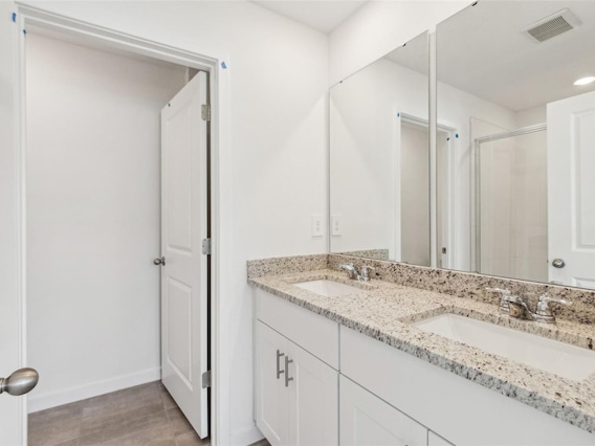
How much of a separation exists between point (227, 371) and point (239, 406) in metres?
0.21

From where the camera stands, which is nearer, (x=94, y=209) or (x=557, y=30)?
(x=557, y=30)

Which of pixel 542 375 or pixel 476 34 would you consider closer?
pixel 542 375

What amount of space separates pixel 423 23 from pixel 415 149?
57 centimetres

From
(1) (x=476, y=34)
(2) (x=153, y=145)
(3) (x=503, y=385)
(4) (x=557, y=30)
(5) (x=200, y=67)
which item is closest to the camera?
(3) (x=503, y=385)

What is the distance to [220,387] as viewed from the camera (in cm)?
166

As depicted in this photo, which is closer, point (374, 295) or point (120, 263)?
point (374, 295)

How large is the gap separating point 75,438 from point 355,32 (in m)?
2.75

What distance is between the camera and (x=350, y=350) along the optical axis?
42.5 inches

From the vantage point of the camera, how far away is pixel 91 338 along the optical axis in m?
2.23

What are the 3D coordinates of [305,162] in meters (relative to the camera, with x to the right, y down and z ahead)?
(0.05, -0.36, 1.95)

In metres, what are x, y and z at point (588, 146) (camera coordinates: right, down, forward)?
(0.91, -0.24, 1.01)

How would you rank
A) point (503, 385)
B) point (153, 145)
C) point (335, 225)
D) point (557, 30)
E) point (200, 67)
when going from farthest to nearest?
point (153, 145) → point (335, 225) → point (200, 67) → point (557, 30) → point (503, 385)

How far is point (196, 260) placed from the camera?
1766 millimetres

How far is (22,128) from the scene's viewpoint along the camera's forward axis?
126 centimetres

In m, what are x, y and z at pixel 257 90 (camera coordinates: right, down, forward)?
(-0.22, -0.72, 1.77)

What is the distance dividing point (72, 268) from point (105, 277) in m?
0.20

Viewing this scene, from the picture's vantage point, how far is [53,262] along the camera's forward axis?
6.92 feet

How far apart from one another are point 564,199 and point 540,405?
2.51 feet

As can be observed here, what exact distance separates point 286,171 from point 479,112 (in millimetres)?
991

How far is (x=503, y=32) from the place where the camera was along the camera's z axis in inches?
49.1

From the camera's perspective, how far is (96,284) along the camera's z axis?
2.23m

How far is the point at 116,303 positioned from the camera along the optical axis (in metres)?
2.30
